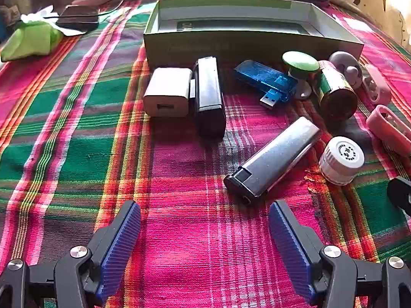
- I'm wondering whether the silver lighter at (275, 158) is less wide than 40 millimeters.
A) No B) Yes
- B
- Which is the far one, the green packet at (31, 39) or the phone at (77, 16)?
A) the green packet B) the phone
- B
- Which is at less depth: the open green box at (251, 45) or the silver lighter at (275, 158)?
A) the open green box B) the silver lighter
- B
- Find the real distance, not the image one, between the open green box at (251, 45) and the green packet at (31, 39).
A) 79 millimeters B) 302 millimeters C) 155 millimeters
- B
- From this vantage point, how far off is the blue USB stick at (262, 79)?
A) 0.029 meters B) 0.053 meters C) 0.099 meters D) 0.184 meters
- D
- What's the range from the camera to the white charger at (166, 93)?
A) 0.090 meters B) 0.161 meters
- B
